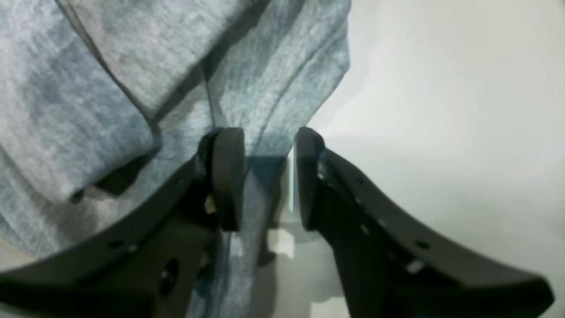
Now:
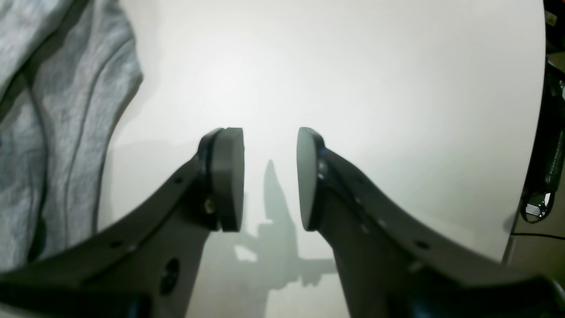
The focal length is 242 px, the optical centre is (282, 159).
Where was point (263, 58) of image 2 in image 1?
[516, 49]
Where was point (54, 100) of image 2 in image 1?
[236, 98]
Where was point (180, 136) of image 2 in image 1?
[376, 155]
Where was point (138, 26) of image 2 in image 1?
out of view
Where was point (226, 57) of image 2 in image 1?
[462, 46]
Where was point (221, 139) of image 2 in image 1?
on the gripper
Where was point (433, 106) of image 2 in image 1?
out of view
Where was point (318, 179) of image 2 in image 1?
on the gripper
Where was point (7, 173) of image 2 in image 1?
hidden
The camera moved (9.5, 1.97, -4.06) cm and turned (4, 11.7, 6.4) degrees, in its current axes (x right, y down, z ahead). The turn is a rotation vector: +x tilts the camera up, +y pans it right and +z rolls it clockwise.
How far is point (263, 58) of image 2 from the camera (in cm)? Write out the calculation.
In image 1: (516, 49)
Lens distortion: small
With the camera's turn undone = (516, 49) rotated by (-4, -11.7, -6.4) degrees = (421, 64)
Shift in x = 421 − 263 = 158 px
Pixels from centre = 421 − 282 = 139 px
Depth = (focal length × move right − pixels from centre × move ahead) ÷ shift = (242 × 9.5 − 139 × (-4.06)) ÷ 158 = (2299 − (-564.34)) ÷ 158 = 2863.34 ÷ 158 = 18.1 cm
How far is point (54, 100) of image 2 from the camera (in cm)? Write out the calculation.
In image 1: (236, 98)
Lens distortion: small
With the camera's turn undone = (236, 98) rotated by (-4, -11.7, -6.4) degrees = (177, 121)
Shift in x = 177 − 54 = 123 px
Pixels from centre = 177 − 282 = -105 px
Depth = (focal length × move right − pixels from centre × move ahead) ÷ shift = (242 × 9.5 − (-105) × (-4.06)) ÷ 123 = (2299 − 426.3) ÷ 123 = 1872.7 ÷ 123 = 15.2 cm
